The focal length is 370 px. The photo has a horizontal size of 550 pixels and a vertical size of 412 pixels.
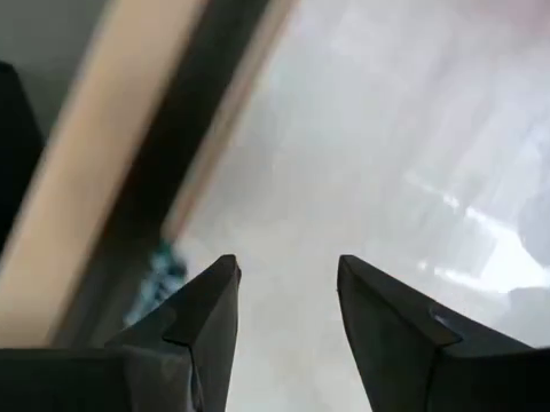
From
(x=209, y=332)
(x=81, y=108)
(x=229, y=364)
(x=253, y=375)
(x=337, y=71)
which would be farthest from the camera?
(x=253, y=375)

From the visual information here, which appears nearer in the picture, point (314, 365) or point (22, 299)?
point (22, 299)

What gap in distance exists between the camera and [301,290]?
16.6 centimetres

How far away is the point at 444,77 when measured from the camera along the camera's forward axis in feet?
0.517

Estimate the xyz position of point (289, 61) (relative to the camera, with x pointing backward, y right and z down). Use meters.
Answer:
(-0.142, 0.005, -0.055)

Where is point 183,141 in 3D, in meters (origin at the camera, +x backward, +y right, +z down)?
(-0.129, -0.032, -0.023)

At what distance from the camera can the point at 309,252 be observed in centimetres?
16.2

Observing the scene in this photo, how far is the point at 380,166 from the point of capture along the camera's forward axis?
0.161 m

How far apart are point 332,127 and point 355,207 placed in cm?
3.6

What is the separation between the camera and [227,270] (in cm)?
9.3

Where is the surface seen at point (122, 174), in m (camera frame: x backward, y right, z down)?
(-0.125, -0.053, -0.011)

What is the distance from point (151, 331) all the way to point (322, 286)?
0.115 m

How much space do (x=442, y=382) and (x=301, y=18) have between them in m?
0.129

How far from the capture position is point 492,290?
0.189 meters

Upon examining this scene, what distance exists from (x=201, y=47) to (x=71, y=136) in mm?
53

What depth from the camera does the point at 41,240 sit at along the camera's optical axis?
12.7 cm

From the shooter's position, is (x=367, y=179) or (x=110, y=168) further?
(x=367, y=179)

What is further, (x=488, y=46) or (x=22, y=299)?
(x=488, y=46)

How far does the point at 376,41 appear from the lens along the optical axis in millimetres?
148

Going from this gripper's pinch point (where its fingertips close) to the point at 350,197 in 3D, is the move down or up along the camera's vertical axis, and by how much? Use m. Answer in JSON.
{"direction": "up", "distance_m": 0.024}

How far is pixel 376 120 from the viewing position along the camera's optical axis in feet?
0.510

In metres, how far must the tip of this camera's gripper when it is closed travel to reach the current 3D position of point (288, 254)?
0.051

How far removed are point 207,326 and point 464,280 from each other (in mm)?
158

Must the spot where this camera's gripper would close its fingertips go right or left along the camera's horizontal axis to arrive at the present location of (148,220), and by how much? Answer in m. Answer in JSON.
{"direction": "left", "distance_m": 0.050}

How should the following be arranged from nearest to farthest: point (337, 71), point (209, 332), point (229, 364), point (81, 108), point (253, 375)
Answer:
point (209, 332) → point (229, 364) → point (81, 108) → point (337, 71) → point (253, 375)

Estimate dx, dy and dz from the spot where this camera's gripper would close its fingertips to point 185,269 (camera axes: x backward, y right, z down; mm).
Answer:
(-40, -41, 6)

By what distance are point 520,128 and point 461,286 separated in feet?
0.255
